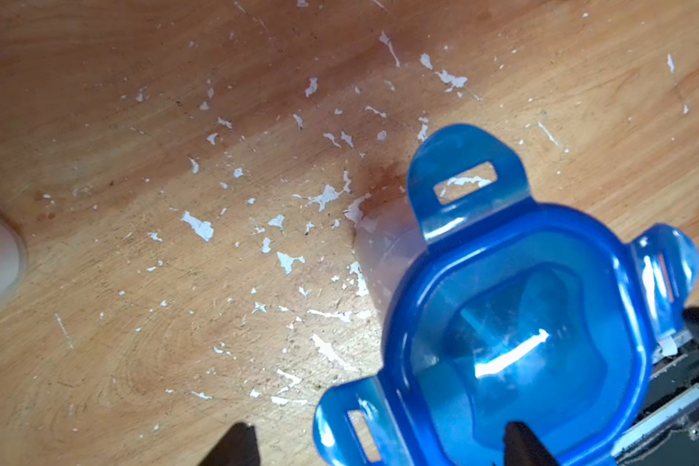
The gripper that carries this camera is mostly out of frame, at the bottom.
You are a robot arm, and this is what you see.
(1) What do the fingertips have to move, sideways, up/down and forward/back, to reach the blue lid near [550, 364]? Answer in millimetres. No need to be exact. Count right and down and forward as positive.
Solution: [+50, -1, +22]
